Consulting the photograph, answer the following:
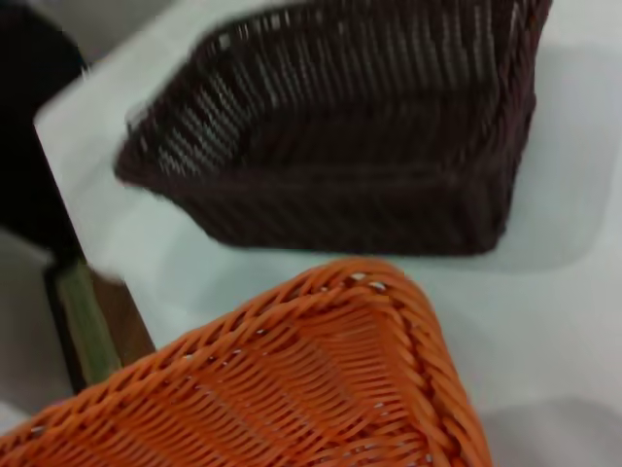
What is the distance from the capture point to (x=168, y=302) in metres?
0.51

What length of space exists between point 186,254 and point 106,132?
315 mm

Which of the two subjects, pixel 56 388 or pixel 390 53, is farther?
pixel 56 388

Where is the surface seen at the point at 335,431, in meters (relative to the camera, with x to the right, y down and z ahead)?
(0.010, 0.107, 0.322)

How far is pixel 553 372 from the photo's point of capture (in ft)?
1.07

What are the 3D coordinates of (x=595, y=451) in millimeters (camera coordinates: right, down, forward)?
(138, 108, 294)

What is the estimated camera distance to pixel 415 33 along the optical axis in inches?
18.79

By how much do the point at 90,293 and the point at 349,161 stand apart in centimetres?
172.1

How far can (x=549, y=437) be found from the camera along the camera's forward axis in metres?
0.31

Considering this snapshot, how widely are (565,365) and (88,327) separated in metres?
1.81

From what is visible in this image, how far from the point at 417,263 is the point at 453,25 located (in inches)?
7.47

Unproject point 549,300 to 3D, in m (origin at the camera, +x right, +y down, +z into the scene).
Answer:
(0.139, 0.039, 0.355)

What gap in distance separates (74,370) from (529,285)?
1713 mm

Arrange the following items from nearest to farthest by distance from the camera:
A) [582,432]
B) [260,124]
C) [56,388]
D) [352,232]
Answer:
[582,432] < [352,232] < [260,124] < [56,388]

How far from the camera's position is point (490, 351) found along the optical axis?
0.35 m

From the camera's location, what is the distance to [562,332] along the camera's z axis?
34.0 cm

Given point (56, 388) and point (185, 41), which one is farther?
point (56, 388)

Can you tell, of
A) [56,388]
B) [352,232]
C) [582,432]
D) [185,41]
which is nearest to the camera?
[582,432]

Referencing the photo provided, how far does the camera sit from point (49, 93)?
150.2 cm

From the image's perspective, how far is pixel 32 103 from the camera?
4.918 feet

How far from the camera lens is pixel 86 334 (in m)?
1.88

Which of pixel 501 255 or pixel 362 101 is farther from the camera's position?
pixel 362 101
